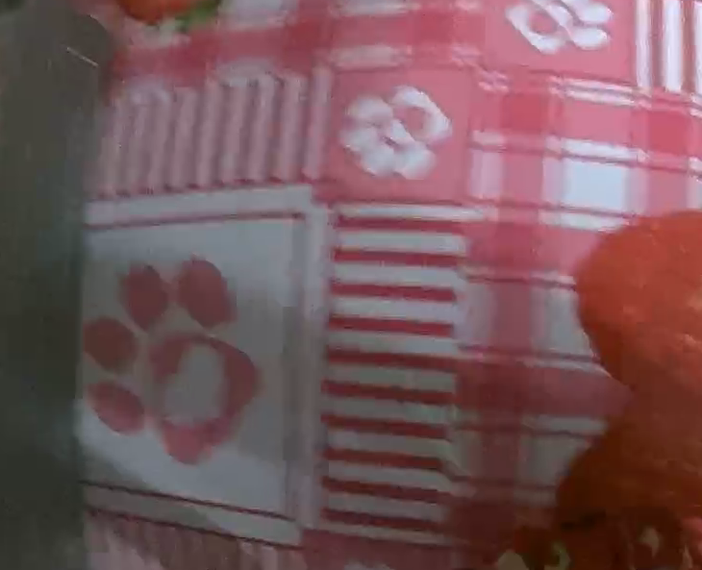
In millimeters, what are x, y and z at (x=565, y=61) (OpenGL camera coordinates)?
(35, 42, -96)

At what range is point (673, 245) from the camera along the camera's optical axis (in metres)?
0.092

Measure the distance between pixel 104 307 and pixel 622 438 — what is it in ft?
0.353

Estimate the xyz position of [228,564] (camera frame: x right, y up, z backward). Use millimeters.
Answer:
(-28, -56, -113)

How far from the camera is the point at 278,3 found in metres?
0.112

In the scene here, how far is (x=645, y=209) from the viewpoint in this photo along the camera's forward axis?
3.66 inches

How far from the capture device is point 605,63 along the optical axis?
0.094 metres

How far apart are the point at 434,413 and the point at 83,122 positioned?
0.103 metres

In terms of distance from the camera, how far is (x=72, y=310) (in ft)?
0.406

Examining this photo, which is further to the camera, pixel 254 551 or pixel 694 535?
pixel 254 551

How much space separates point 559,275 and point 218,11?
89 millimetres

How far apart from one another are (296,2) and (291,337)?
6.7 cm

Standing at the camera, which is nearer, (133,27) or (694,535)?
(694,535)

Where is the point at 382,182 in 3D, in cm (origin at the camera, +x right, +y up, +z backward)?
(0.5, 1.8, -10.4)

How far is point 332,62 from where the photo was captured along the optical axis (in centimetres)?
10.8

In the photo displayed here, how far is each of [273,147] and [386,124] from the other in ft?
0.070

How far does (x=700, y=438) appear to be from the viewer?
89 mm

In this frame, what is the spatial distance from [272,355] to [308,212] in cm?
2.7

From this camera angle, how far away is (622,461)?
9.3 centimetres

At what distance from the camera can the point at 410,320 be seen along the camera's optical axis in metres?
0.104
